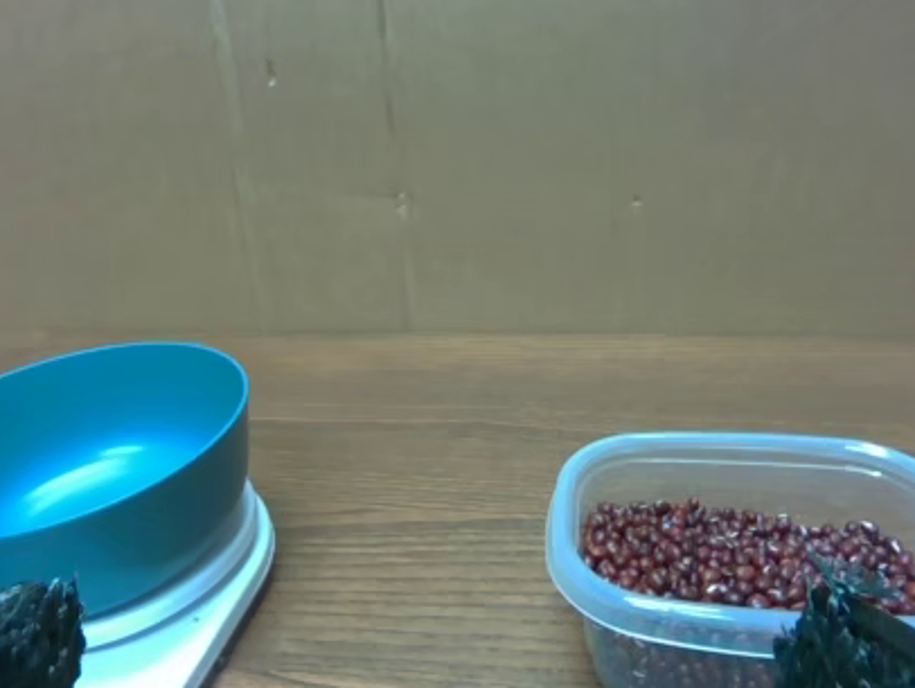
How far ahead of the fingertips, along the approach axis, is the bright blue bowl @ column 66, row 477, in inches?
10.1 inches

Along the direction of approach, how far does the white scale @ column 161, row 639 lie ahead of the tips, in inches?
6.4 inches

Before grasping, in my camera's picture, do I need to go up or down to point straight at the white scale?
down

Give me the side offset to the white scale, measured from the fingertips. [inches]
left 4.8 inches

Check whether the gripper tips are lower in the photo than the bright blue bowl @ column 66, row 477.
yes

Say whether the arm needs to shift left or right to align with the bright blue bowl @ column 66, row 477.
left

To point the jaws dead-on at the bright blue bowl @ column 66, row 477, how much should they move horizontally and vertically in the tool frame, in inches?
left 8.1 inches and down 6.0 inches

